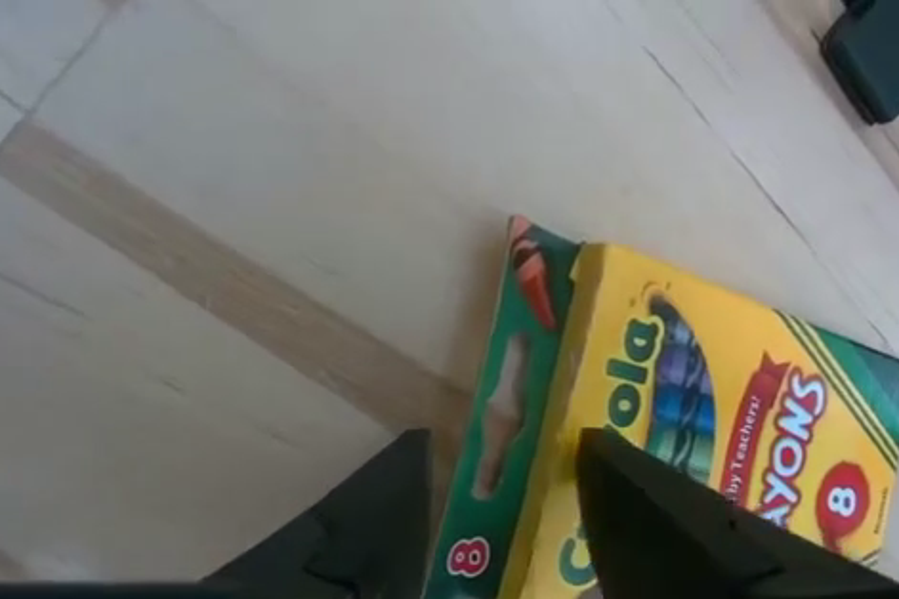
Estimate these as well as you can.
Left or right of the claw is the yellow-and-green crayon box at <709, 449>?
The yellow-and-green crayon box at <709, 449>? right.
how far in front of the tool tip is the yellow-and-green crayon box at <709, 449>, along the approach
About 1.1cm, forward only.
